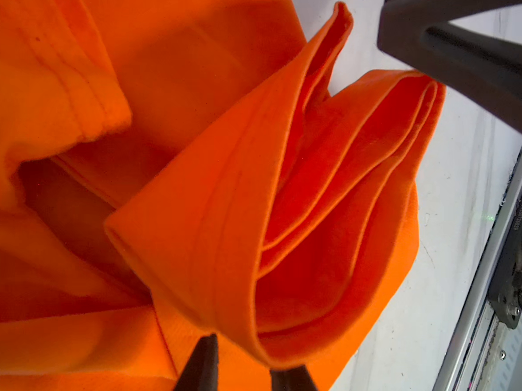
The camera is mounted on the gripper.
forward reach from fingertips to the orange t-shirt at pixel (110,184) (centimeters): 3.8
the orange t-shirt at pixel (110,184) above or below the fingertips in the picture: above
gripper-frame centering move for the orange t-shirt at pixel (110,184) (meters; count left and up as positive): (+0.053, +0.037)
